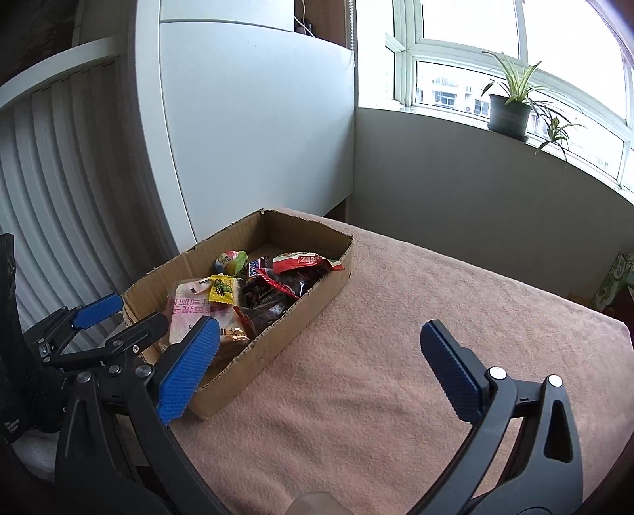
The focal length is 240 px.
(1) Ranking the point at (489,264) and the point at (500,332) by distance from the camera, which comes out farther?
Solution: point at (489,264)
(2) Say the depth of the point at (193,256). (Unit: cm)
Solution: 28.8
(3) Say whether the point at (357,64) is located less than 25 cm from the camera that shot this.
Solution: no
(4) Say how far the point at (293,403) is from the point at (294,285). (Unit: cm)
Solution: 11.2
